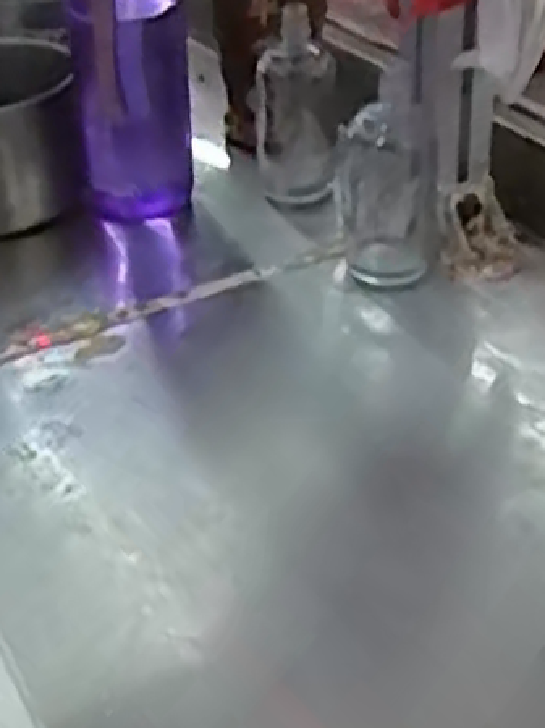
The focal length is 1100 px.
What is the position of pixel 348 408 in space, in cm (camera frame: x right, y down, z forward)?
(4.9, 2.9, 71.5)

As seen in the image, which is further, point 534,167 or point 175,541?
point 534,167

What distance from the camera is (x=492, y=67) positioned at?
1.644 feet

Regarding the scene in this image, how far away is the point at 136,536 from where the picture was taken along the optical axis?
18.91 inches

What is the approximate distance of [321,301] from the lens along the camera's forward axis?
0.697 metres

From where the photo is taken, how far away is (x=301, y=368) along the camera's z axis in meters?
0.714

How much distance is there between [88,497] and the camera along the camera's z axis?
0.509m

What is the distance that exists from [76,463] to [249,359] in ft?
0.685

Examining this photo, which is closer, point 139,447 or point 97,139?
point 139,447

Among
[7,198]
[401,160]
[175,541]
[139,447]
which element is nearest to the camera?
[175,541]

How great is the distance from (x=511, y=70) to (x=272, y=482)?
33.5cm

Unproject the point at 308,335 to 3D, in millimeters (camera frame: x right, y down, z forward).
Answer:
(22, -18, 706)

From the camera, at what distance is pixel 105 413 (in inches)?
21.86

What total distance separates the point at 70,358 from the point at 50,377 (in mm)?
18

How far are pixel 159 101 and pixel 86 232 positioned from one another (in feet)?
0.334

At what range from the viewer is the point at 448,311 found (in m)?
0.681

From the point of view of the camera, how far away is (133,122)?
2.296ft

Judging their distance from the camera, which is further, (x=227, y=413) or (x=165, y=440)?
(x=227, y=413)

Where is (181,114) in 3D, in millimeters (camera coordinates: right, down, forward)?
(-59, -162, 719)

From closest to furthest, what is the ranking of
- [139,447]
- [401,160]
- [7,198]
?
[139,447]
[401,160]
[7,198]

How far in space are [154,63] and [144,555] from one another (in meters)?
0.338

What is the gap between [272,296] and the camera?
0.688 m

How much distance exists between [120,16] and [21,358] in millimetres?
210
